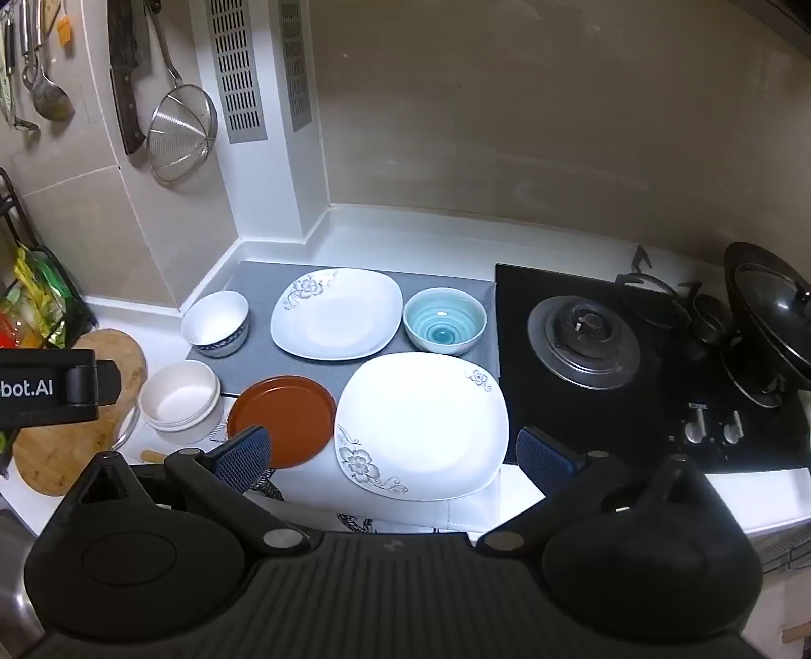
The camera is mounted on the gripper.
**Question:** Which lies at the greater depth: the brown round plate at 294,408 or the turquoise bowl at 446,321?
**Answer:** turquoise bowl

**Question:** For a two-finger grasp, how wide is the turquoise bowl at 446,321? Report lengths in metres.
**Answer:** 0.126

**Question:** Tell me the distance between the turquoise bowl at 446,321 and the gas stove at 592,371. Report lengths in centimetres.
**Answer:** 24.7

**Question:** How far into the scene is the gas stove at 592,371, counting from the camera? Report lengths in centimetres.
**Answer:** 52.6

